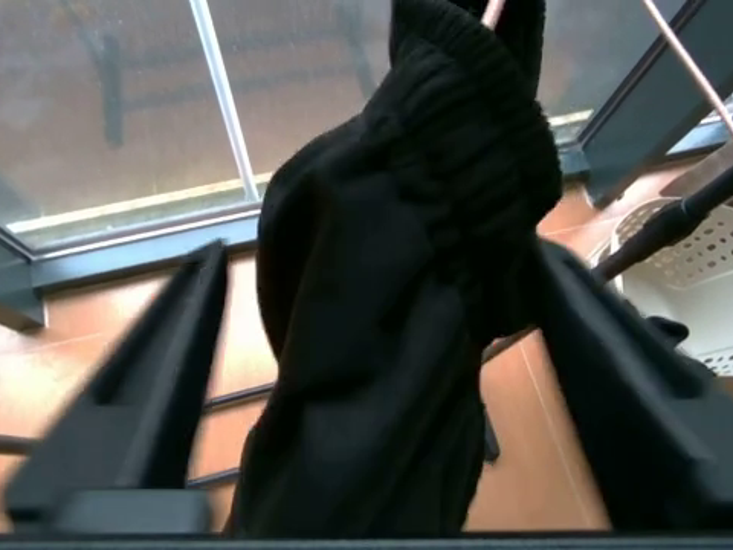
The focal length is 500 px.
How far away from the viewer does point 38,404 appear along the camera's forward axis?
1.125m

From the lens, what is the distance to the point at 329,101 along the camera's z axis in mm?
945

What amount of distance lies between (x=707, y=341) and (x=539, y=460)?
46.7 cm

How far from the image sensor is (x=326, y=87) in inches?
35.15

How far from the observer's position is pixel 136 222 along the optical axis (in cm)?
119.0

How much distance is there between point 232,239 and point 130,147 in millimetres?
390

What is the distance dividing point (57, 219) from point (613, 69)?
1.282m

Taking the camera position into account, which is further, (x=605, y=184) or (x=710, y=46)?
(x=605, y=184)

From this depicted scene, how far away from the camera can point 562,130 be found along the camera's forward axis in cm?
133.0

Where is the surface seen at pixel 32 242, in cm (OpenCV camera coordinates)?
(-80.4, -7.9, 115.1)

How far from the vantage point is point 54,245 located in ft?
3.875

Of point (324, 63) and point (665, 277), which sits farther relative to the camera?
point (665, 277)

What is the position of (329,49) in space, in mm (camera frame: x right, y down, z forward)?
(-61, -365, 799)

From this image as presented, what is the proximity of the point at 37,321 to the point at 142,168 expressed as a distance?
0.518 metres

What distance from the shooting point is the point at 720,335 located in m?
1.137

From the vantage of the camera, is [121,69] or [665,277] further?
[665,277]

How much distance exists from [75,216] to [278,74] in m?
0.611

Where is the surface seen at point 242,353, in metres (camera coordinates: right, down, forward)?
(-0.304, 0.192, 1.199)

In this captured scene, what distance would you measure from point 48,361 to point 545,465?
119.7cm

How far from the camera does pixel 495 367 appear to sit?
1223 mm

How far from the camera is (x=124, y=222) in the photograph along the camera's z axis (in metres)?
1.178
